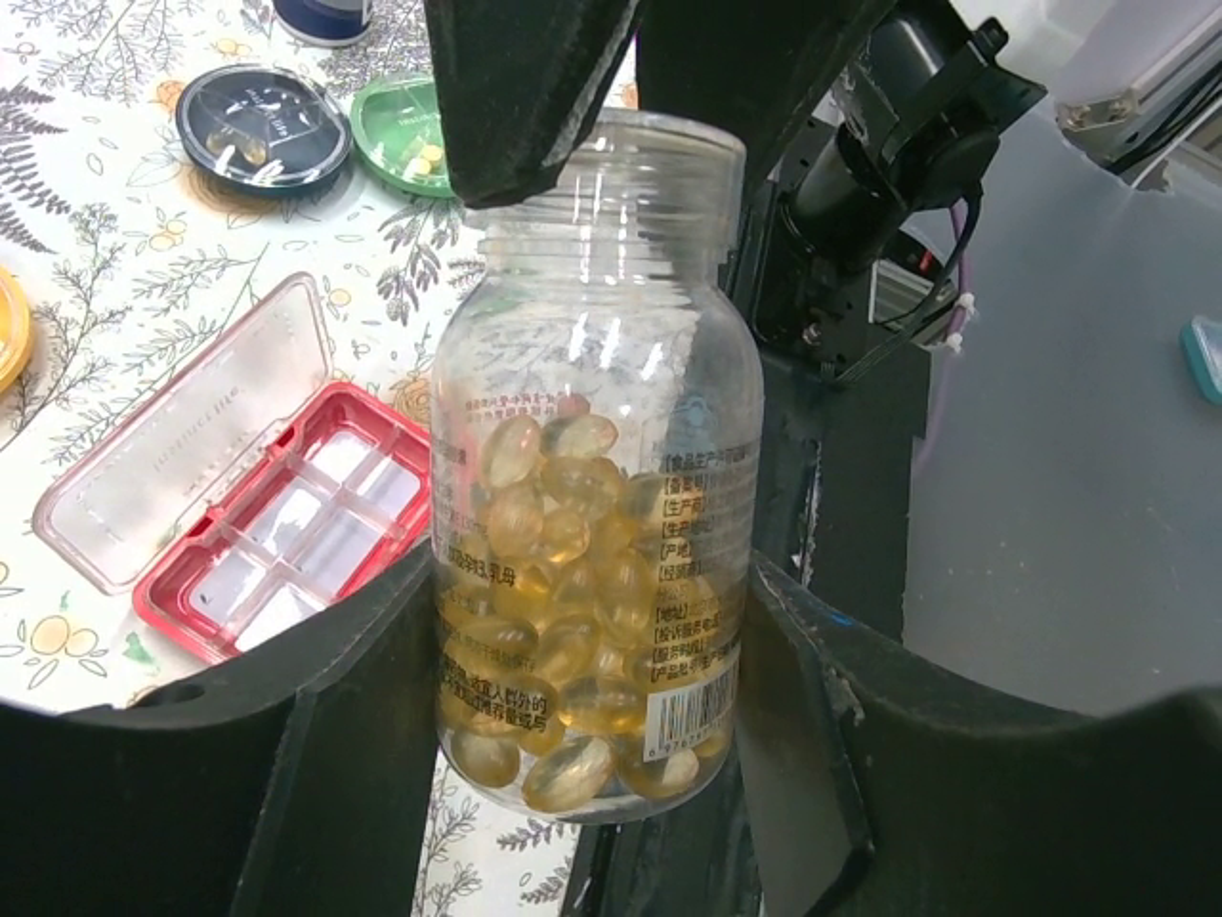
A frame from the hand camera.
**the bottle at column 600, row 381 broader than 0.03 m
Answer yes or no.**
yes

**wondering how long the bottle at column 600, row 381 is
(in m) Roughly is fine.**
0.09 m

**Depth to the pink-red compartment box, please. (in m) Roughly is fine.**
0.28 m

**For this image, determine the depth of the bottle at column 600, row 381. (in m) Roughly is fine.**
0.10 m

